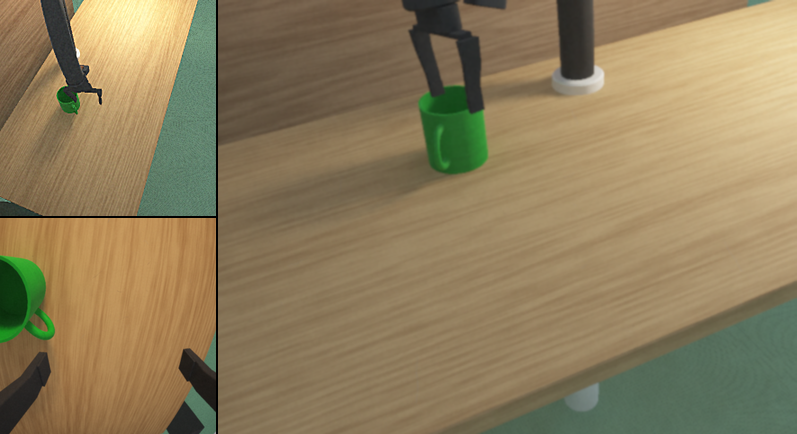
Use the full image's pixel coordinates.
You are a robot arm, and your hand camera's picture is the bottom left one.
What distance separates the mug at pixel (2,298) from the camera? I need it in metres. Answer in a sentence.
Relative to the camera, the mug at pixel (2,298) sits at a depth of 0.204 m.
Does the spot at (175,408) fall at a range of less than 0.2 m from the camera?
No
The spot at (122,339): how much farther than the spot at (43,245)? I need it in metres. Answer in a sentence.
Seen from the camera, the spot at (122,339) lies further off than the spot at (43,245) by about 0.085 m.
